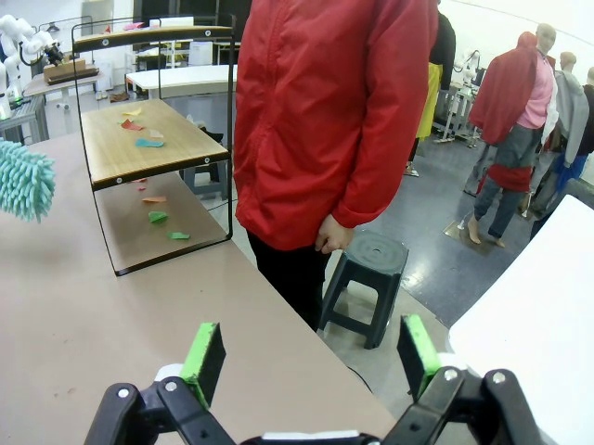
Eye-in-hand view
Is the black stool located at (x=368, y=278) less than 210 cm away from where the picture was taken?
yes
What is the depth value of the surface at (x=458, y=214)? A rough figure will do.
around 251 cm
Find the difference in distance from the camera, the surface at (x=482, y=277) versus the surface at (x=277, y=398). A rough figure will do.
around 155 cm
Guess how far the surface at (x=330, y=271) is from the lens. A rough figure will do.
around 183 cm
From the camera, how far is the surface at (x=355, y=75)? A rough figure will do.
around 52 cm
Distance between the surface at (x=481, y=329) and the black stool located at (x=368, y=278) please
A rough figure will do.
around 81 cm
